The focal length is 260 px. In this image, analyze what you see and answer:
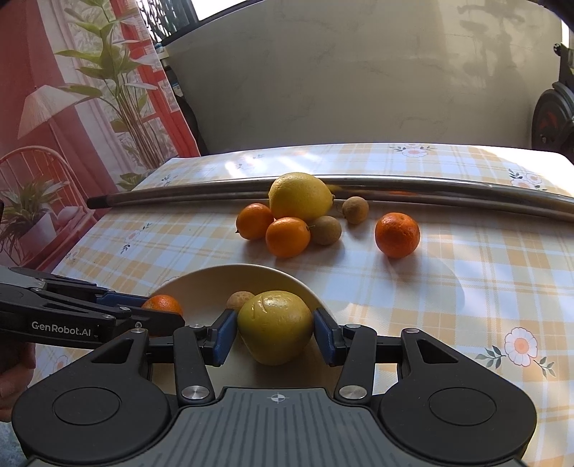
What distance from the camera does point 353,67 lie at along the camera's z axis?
1038 millimetres

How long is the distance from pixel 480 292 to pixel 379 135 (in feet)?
4.295

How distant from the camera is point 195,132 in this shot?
1.566 meters

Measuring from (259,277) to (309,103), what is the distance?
135.5 cm

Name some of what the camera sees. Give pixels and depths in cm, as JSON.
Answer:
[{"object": "yellow-green citrus", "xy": [274, 326], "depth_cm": 12.2}, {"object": "bowl", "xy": [287, 278], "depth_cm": 19.3}]

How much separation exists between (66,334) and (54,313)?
1.3 cm

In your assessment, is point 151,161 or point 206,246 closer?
point 206,246

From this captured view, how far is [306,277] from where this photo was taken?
0.229m

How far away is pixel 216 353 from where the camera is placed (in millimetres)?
91

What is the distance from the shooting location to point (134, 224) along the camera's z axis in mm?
414

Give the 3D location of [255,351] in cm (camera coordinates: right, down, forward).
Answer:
(-1.0, 5.1, 12.9)

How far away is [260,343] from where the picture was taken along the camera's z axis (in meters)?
0.124

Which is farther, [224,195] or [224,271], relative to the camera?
[224,195]

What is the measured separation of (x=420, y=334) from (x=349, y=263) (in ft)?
0.478

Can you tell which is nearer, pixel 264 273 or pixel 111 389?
pixel 111 389

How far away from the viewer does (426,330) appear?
15.8cm

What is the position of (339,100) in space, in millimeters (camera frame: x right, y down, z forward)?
(333, -774, 1194)

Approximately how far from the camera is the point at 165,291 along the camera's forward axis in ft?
0.737
